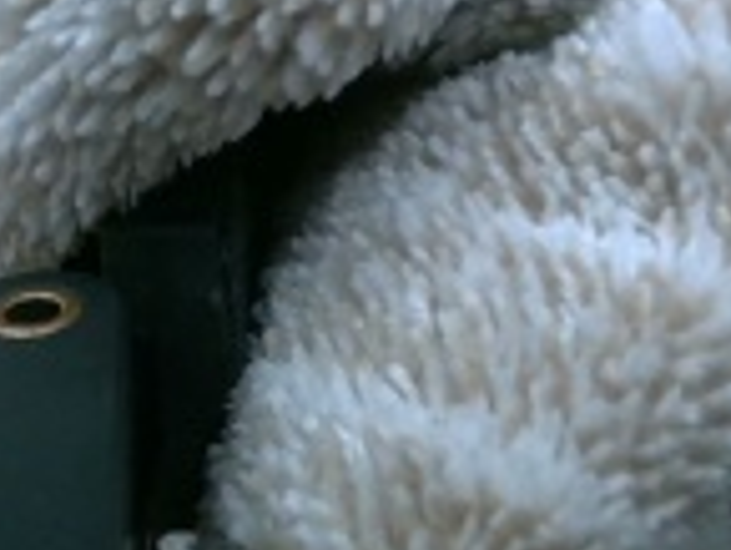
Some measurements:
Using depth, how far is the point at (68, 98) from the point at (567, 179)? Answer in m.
0.035m
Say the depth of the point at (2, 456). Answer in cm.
6.3cm
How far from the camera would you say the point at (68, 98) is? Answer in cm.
7.6cm
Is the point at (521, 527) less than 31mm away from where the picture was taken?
no
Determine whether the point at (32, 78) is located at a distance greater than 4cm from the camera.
yes
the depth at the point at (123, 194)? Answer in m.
0.083m
